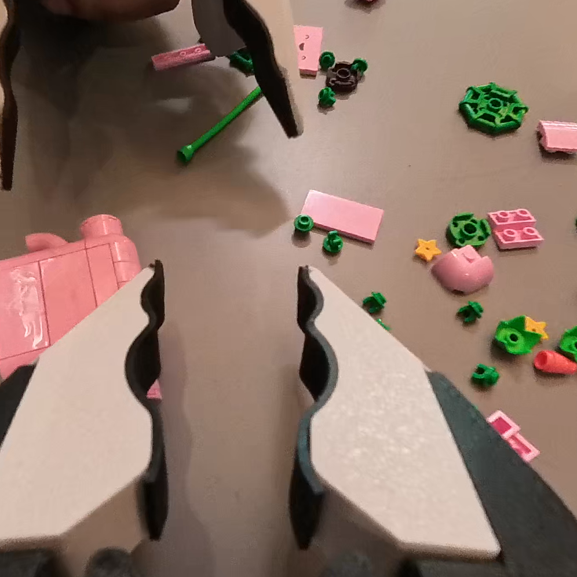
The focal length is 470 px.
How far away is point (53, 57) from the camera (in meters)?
0.231

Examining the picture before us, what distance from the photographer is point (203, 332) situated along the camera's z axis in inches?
6.78

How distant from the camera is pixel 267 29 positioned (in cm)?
16.9

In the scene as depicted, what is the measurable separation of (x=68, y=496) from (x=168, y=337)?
4.25 inches

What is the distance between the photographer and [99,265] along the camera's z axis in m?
0.149

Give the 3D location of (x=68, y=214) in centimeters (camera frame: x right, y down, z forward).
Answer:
(-9.4, -3.1, 19.0)

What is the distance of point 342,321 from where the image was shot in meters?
0.108

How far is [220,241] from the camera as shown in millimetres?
191

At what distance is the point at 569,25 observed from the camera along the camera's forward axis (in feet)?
0.887

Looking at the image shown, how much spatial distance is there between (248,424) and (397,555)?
100 millimetres

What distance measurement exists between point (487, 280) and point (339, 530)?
141mm

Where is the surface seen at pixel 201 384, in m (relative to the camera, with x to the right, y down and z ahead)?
(-0.032, 0.035, 0.163)

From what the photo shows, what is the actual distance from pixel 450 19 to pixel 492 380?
0.199 meters

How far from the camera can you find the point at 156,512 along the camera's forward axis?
72 millimetres

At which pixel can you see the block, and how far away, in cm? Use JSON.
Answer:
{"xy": [50, 296], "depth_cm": 14.3}
